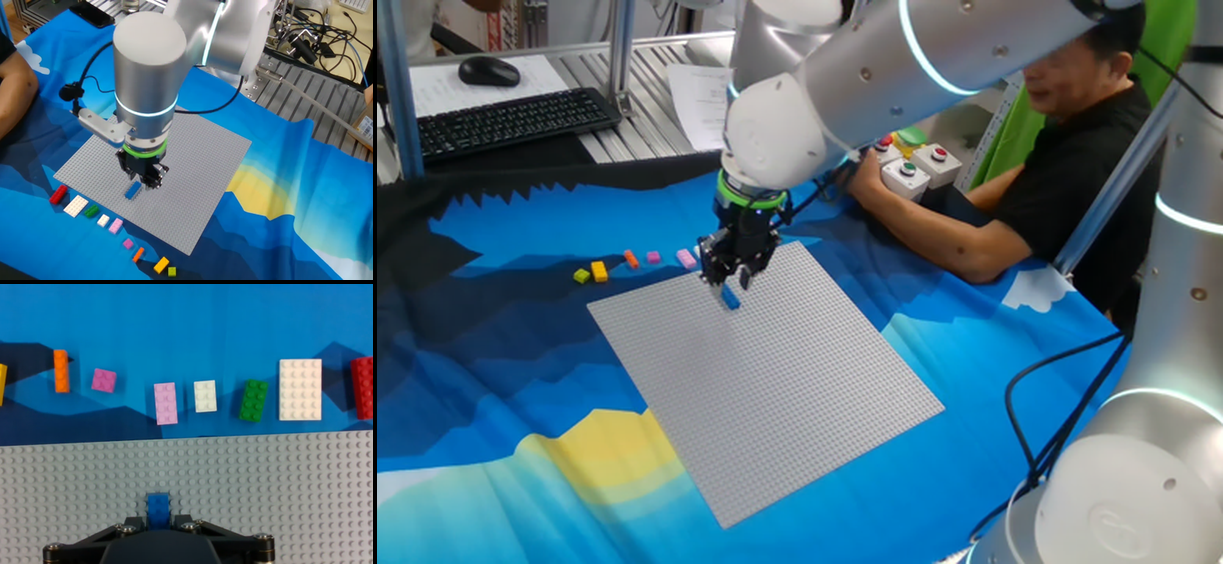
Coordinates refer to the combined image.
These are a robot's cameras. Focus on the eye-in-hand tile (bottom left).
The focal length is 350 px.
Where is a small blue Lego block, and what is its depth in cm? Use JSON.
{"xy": [159, 506], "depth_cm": 26.7}
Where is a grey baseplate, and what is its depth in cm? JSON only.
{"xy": [299, 494], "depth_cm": 28.5}
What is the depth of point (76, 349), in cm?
28.2
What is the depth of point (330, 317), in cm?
28.3
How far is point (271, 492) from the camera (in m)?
0.285
